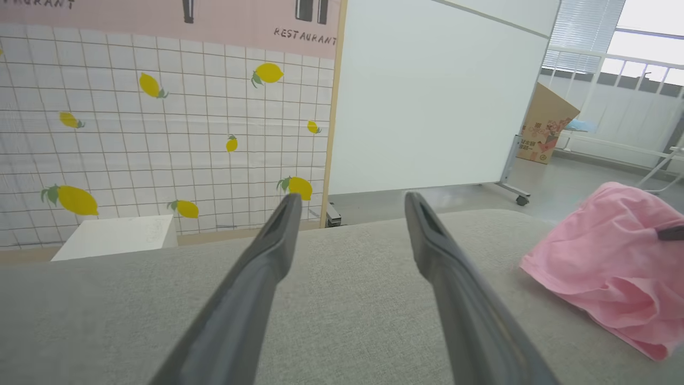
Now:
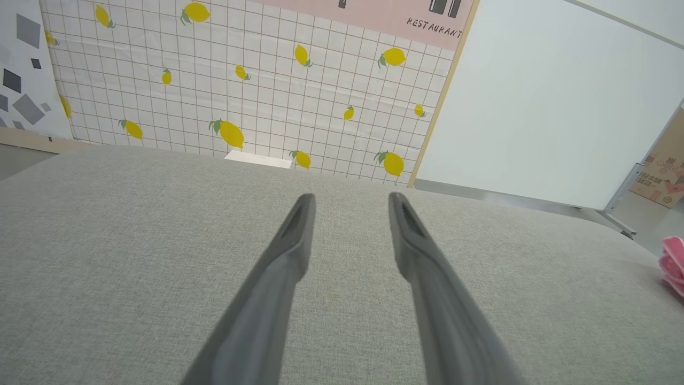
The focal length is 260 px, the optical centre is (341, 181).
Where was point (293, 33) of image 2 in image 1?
[132, 60]
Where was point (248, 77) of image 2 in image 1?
[81, 124]
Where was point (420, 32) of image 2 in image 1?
[291, 42]
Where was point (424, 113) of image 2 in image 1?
[319, 129]
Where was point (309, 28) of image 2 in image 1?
[151, 51]
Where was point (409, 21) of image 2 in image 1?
[276, 32]
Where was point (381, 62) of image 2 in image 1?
[256, 80]
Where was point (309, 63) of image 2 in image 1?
[163, 93]
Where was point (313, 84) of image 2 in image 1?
[175, 117]
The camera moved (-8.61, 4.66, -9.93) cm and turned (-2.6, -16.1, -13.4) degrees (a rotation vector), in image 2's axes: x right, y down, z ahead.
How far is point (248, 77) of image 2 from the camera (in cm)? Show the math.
In image 1: (81, 124)
Lens distortion: too large to triangulate
Depth by eye ≈ 81.4 cm
